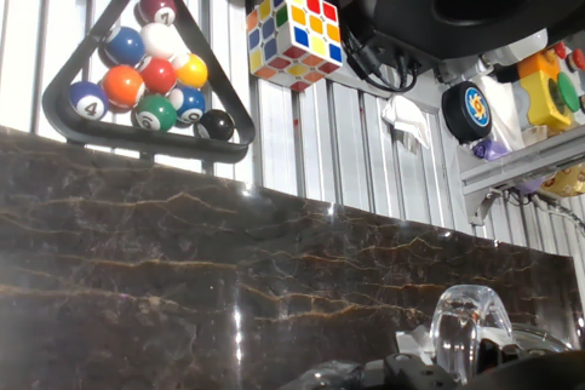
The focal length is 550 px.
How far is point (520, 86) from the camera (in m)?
0.779
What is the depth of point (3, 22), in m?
0.320
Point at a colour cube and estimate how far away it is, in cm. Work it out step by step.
Position in the image: (293, 34)
Edges: (248, 46), (340, 46)
Span in pixels = 340 - 248 = 92 px
Physical span ≈ 7.6 cm
Distance from the camera = focal length * physical span / span in pixels = 550 * 7.6 / 92 = 45.4 cm
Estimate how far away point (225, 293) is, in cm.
37.6
